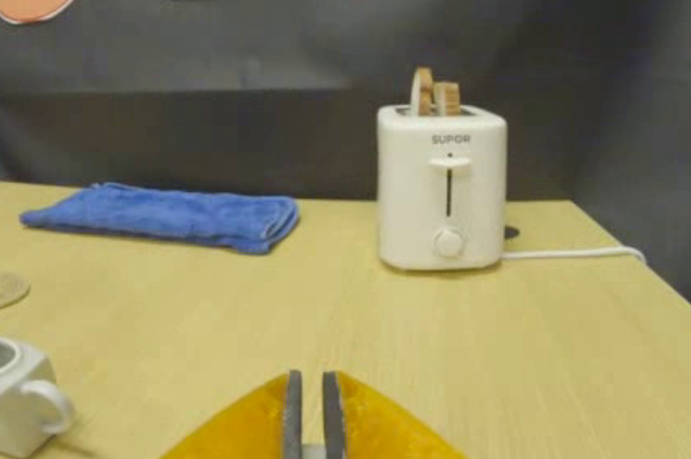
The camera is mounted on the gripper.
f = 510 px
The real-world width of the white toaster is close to 0.12 metres.
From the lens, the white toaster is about 0.44 metres away.
